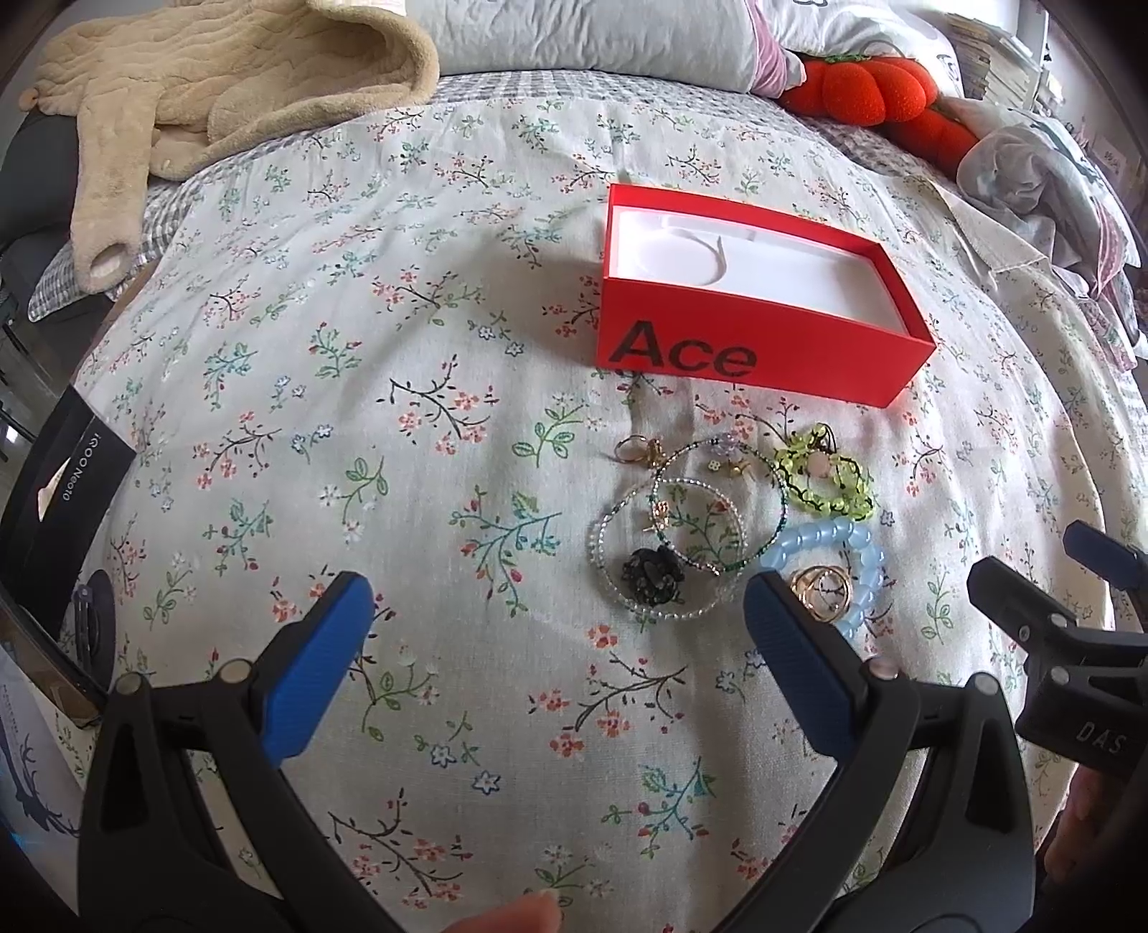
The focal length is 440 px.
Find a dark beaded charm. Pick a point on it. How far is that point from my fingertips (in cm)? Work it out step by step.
Where the fingertips would meet: pixel (553, 567), depth ≈ 13.1 cm
Dark beaded charm: pixel (651, 574), depth ≈ 16.2 cm
Ahead = object depth - fingertip depth = 16.2 - 13.1 = 3.1 cm
Right of the fingertips ≈ 3.8 cm
Down from the fingertips ≈ 1.2 cm
Distance = √(ahead² + right² + down²) = √(3.1² + 3.8² + 1.2²) = 5.0 cm
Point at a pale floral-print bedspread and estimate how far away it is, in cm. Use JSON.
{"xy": [301, 401], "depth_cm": 20.6}
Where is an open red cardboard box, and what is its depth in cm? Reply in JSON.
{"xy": [746, 352], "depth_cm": 19.2}
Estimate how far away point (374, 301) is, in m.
0.247
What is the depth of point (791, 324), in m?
0.171
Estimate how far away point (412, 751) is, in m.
0.126
